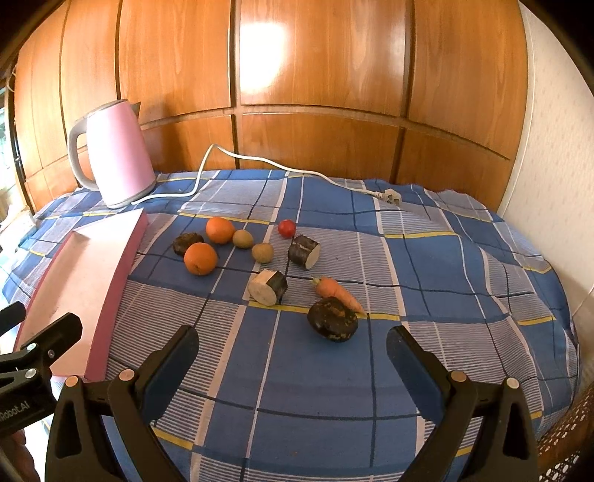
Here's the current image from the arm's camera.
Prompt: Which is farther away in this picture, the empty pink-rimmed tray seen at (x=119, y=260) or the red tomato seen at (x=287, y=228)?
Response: The red tomato lies farther out.

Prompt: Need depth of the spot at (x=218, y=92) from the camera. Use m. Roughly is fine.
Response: That's 0.40 m.

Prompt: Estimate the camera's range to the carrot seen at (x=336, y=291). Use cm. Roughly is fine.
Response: That's 23 cm.

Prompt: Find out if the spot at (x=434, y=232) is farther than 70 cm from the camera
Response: no

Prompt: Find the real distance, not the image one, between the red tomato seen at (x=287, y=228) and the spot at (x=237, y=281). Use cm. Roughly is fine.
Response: Just about 10 cm.

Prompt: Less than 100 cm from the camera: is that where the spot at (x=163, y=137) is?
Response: yes

